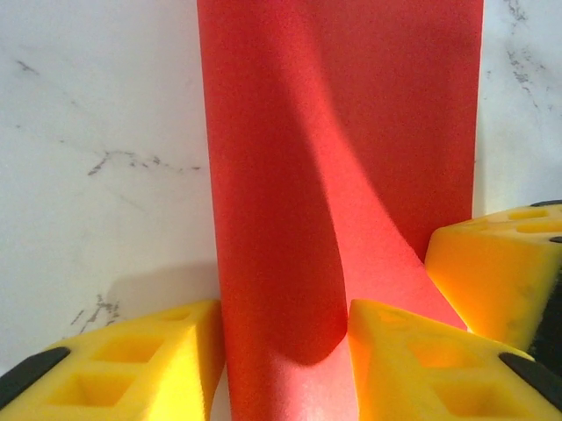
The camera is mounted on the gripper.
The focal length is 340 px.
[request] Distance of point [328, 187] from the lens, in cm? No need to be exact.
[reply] Maybe 9 centimeters.
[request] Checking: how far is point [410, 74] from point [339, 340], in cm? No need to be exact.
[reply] Straight line: 8 centimeters.
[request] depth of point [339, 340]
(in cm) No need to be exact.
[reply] Around 10 centimeters.
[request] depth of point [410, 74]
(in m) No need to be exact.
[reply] Looks like 0.10 meters.
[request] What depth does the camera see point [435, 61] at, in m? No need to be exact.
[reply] 0.10 meters, roughly.
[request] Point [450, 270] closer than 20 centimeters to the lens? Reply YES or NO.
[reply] YES
